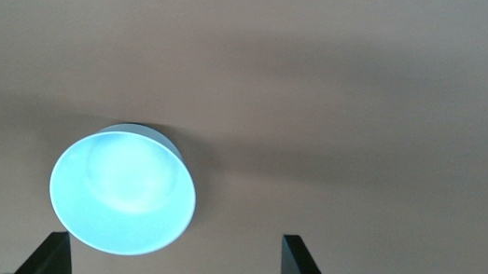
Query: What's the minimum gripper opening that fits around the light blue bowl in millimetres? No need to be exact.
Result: 114 millimetres
